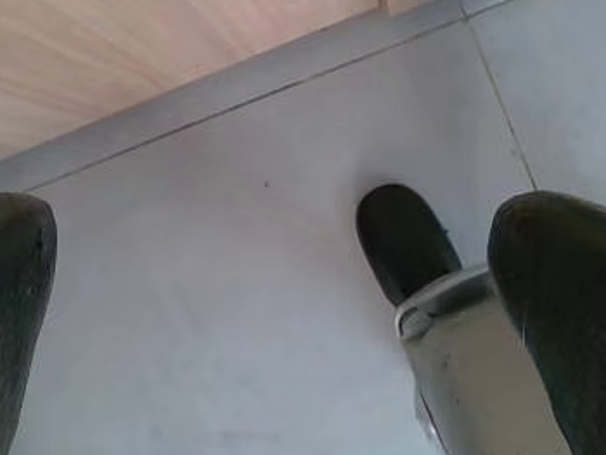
Seen from the camera, the surface at column 264, row 111 lies at a depth of 655mm.
The z-distance from the camera to the surface at column 336, row 82 is 650mm.
Looking through the camera, the surface at column 300, row 378 is about 673mm away.
The camera sees the surface at column 350, row 258 at a depth of 660mm.
In camera coordinates, the surface at column 82, row 78 has a depth of 499mm.
The camera depth at the surface at column 570, row 158 is 641mm.
The z-distance from the camera to the surface at column 238, row 386 is 678mm.
